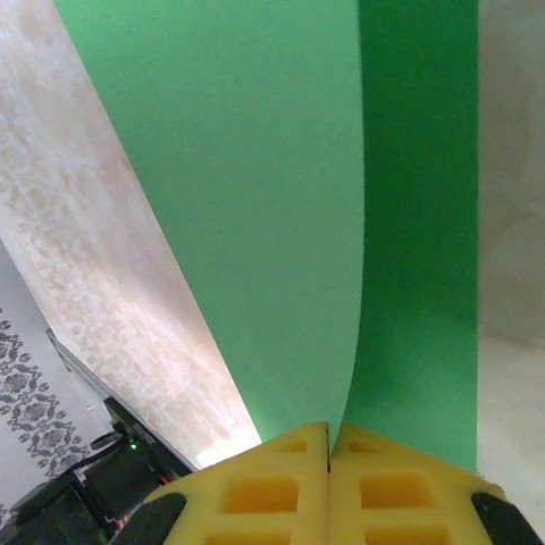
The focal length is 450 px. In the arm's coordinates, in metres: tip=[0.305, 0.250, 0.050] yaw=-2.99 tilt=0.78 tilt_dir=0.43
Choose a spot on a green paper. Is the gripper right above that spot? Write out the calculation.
Green paper: pixel (413, 380)
Going straight down, the gripper lands at: (426, 351)
Gap right in the image ≈ -0.002 m
Gap up in the image ≈ -0.014 m
Image right, in the arm's axes = (cos(yaw), sin(yaw)) = (cos(-2.99), sin(-2.99)) = (-0.989, -0.151)
Image up, in the arm's axes = (-sin(yaw), cos(yaw)) = (0.151, -0.989)
Move = gap right * image right + gap up * image up = -0.002 * (-0.989, -0.151) + (-0.014) * (0.151, -0.989) = (0.000, 0.014) m
New position = tip + move = (0.305, 0.250) + (0.000, 0.014) = (0.305, 0.264) m
Length of the move = sqrt(0.000^2 + 0.014^2) = 0.014 m
Lined up (within 0.02 m)? 0.014 < 0.02, so yes
